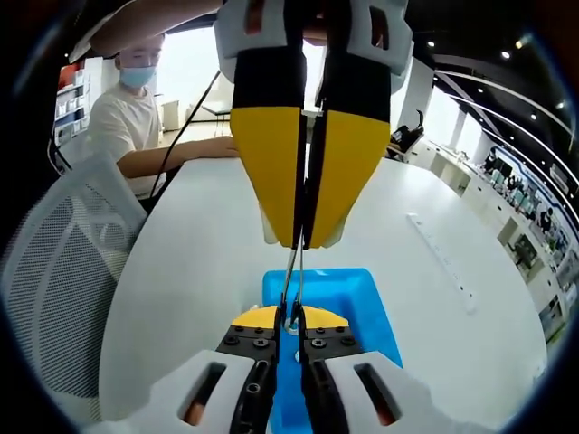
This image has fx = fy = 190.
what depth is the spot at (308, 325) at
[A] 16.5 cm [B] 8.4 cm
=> [B]
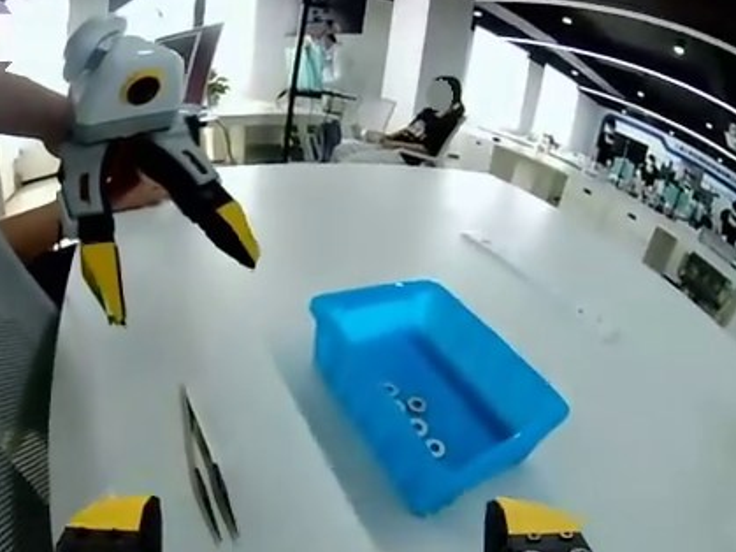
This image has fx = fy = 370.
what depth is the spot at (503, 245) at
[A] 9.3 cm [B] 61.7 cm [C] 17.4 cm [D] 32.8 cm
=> [B]
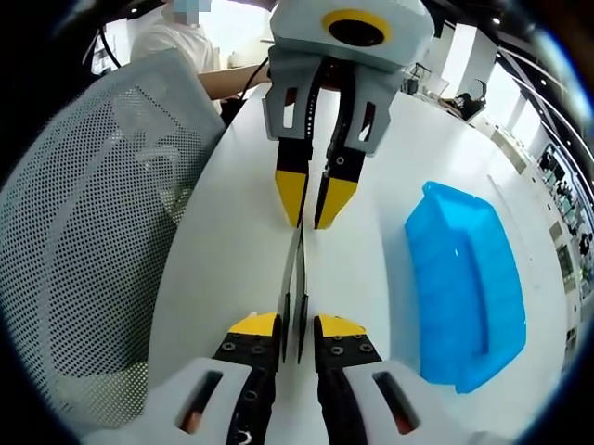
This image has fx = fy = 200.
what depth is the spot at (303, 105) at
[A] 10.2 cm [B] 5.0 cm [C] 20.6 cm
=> [A]
